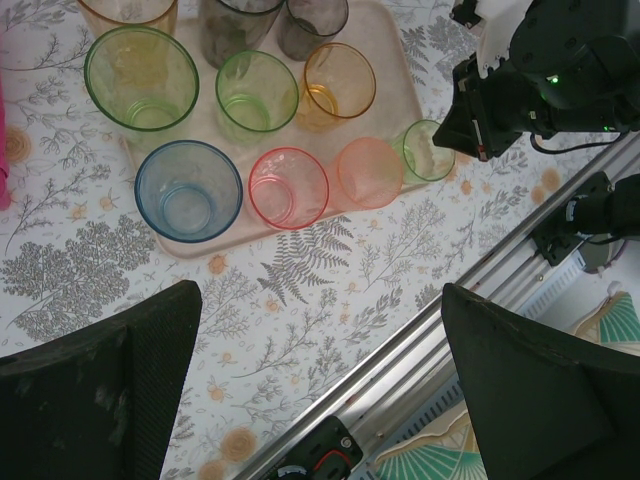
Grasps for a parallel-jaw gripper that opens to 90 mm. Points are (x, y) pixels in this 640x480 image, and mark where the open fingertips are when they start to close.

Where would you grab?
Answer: [[133, 223], [196, 138]]

